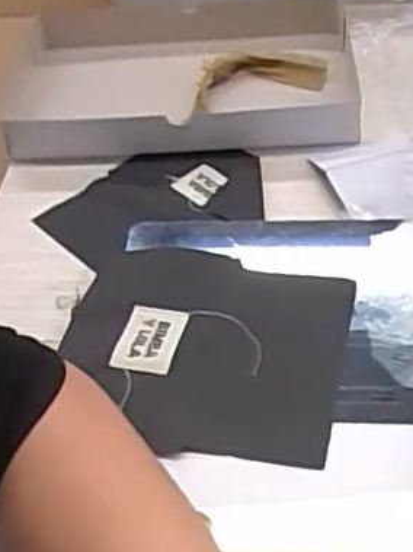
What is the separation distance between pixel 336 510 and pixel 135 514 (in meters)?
0.10

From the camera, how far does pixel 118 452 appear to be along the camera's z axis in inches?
14.65

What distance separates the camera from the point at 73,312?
1.759 ft

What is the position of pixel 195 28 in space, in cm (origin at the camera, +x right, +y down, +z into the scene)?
(-1.0, -22.7, 76.5)

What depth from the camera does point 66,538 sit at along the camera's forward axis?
34.9 cm

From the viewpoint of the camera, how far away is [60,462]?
14.04 inches

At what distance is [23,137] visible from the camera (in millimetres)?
659

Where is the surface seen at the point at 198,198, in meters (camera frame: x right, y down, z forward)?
(-0.006, -0.057, 0.615)

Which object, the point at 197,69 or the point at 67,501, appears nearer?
the point at 67,501

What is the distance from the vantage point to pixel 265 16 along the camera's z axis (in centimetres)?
74.8

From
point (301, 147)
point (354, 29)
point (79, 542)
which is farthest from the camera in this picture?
point (354, 29)

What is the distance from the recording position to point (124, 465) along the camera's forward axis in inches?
14.47

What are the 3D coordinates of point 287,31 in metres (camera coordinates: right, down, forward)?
(0.074, -0.223, 0.754)

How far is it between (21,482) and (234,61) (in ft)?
1.57

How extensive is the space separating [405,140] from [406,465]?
0.662 ft

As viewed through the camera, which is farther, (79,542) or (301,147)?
(301,147)

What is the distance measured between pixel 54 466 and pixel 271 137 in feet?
1.18

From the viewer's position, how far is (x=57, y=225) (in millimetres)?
601

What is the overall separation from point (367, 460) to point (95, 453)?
142mm

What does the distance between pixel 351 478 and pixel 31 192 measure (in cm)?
35.1

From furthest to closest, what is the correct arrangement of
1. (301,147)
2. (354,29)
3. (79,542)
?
(354,29), (301,147), (79,542)

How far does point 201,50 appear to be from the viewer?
2.512 ft

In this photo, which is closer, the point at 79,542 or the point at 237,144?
the point at 79,542
